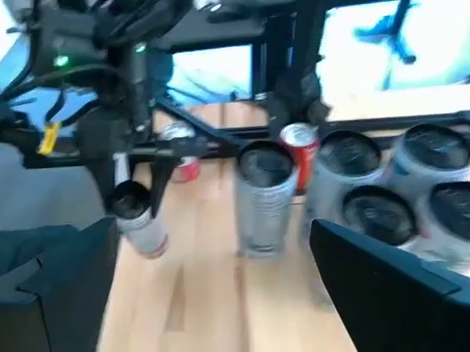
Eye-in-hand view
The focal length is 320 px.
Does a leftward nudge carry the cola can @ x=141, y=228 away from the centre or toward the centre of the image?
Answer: Away from the centre
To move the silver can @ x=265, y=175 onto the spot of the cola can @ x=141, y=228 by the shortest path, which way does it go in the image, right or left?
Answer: Left
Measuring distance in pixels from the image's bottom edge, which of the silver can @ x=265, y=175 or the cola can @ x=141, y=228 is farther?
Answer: The silver can
